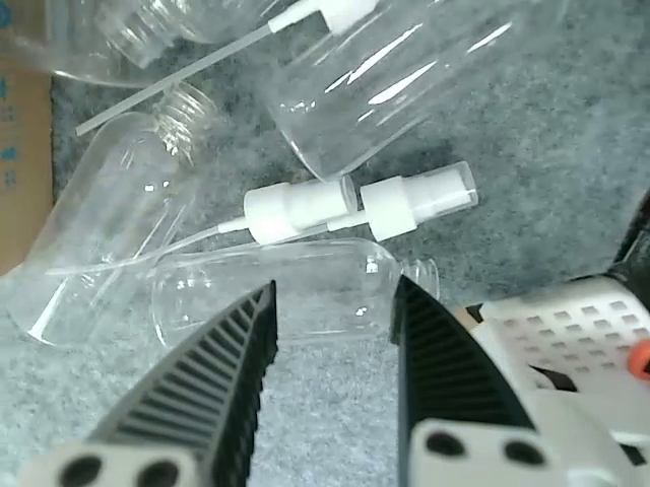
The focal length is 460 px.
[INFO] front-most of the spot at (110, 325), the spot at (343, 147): The spot at (343, 147).
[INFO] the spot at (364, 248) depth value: 7.8 in.
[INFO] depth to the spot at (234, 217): 7.8 in.
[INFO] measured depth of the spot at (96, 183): 7.8 in.
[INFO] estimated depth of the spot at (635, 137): 6.8 in.
